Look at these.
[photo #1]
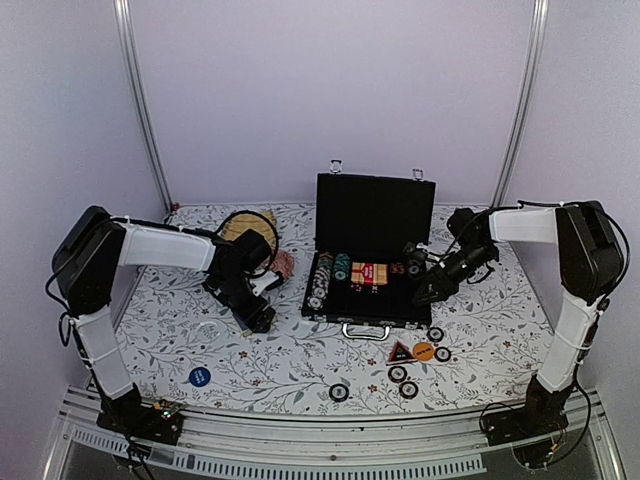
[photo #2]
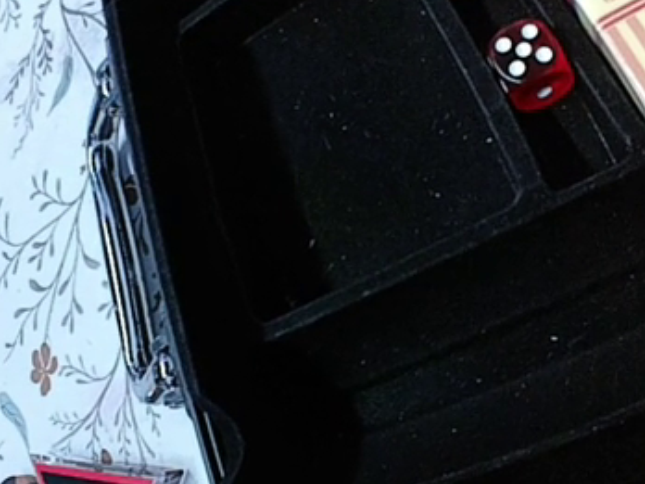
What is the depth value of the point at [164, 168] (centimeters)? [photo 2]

From where the picture was taken, the point at [164, 168] is about 15.6 centimeters away.

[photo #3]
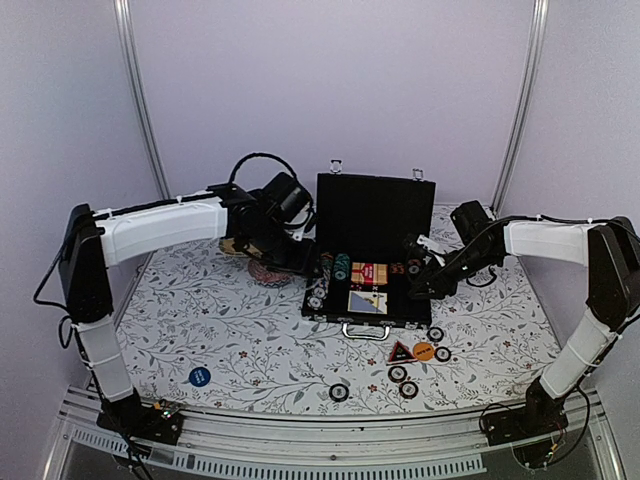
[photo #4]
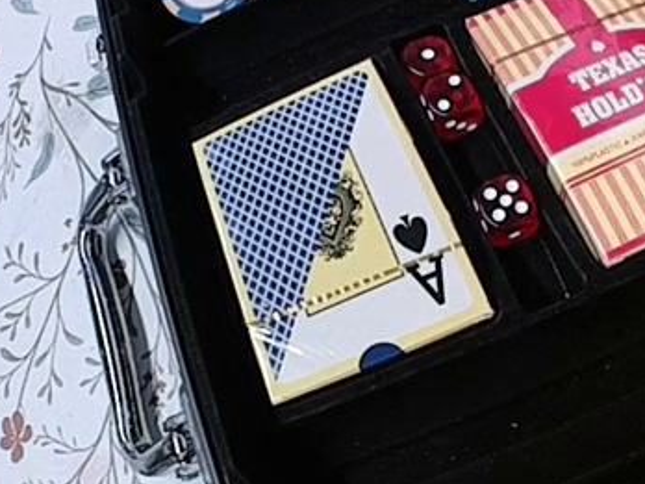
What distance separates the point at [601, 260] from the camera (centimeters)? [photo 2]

Measured from the camera, the point at [601, 260] is 12.6 centimeters away.

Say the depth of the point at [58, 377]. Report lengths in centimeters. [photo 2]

Seen from the camera, the point at [58, 377] lies at a depth of 21.3 centimeters.

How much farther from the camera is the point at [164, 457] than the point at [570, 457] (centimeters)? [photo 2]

Compared with the point at [570, 457], the point at [164, 457] is farther from the lens by 6.5 centimeters.

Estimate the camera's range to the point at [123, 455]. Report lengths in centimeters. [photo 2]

Along the camera's viewing axis, the point at [123, 455] is 19.2 centimeters out.

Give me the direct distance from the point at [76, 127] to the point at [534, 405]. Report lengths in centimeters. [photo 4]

Measured in 3D, the distance from the point at [76, 127] to the point at [534, 405] is 21.1 centimeters.

